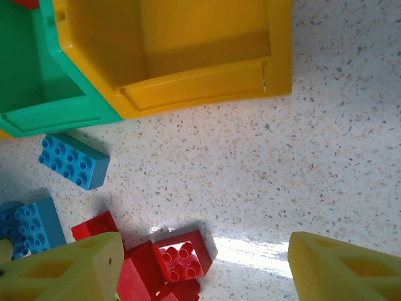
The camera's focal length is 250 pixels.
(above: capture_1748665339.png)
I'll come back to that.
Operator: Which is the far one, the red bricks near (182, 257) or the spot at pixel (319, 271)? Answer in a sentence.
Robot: Depth comparison of the red bricks near (182, 257) and the spot at pixel (319, 271): the farther is the red bricks near (182, 257).
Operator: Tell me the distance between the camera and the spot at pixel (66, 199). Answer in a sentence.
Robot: The estimated depth of the spot at pixel (66, 199) from the camera is 26 centimeters.
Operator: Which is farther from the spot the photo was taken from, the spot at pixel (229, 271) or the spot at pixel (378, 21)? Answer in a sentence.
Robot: Of the two, the spot at pixel (229, 271) and the spot at pixel (378, 21), the farther is the spot at pixel (229, 271).
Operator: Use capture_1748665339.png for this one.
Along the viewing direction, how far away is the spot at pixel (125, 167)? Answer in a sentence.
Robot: Along the camera's viewing axis, the spot at pixel (125, 167) is 23 centimeters out.
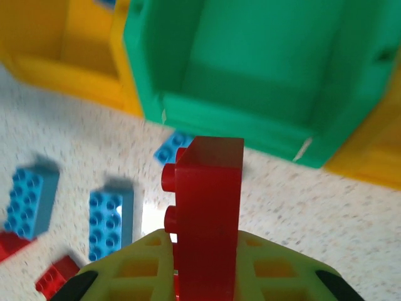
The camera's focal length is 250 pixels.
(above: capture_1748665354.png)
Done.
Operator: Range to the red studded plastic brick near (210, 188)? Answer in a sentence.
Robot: The picture puts the red studded plastic brick near (210, 188) at a depth of 7 centimeters.
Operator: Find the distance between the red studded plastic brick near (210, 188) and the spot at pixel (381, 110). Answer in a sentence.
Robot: The distance of the red studded plastic brick near (210, 188) from the spot at pixel (381, 110) is about 9 centimeters.
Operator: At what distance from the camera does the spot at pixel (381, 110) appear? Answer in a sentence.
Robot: The distance from the camera to the spot at pixel (381, 110) is 10 centimeters.
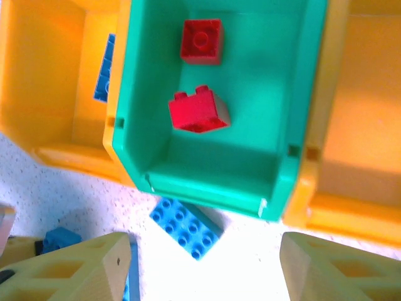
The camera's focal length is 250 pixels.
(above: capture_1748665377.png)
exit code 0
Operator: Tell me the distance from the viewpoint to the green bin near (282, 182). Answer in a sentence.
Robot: Along the camera's viewing axis, the green bin near (282, 182) is 14 centimeters out.
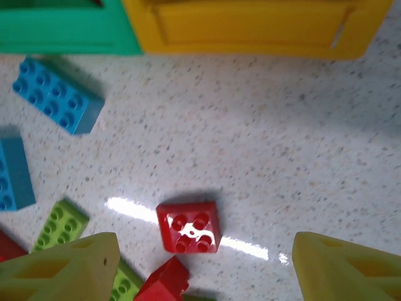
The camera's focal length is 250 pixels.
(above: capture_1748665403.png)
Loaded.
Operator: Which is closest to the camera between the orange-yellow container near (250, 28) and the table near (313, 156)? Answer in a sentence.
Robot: Looking at the orange-yellow container near (250, 28) and the table near (313, 156), what sits nearer the lens is the orange-yellow container.
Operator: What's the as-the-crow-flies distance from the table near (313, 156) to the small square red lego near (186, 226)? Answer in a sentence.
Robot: The actual distance between the table near (313, 156) and the small square red lego near (186, 226) is close to 10 centimeters.
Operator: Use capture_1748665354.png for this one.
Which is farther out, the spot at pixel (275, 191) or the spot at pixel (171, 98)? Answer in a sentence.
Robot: Comparing the spot at pixel (171, 98) and the spot at pixel (275, 191), the more distant object is the spot at pixel (275, 191).
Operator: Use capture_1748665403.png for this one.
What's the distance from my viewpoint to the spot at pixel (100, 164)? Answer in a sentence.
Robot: The camera sees the spot at pixel (100, 164) at a depth of 20 centimeters.
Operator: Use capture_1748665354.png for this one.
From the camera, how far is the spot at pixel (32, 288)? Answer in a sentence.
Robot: The spot at pixel (32, 288) appears at a camera distance of 26 centimeters.
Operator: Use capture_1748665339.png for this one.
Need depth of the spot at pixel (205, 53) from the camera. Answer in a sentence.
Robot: In camera coordinates, the spot at pixel (205, 53) has a depth of 19 centimeters.
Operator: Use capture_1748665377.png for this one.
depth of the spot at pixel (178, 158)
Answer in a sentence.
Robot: The picture puts the spot at pixel (178, 158) at a depth of 23 centimeters.
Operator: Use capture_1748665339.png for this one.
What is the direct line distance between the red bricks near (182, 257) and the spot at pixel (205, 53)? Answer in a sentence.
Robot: The estimated distance from the spot at pixel (205, 53) to the red bricks near (182, 257) is 16 centimeters.
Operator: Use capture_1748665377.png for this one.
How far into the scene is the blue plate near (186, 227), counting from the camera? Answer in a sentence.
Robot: The depth at the blue plate near (186, 227) is 22 centimeters.
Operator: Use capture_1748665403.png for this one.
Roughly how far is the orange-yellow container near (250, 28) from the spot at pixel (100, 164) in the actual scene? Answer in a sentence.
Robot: Going straight from the orange-yellow container near (250, 28) to the spot at pixel (100, 164) covers 15 centimeters.
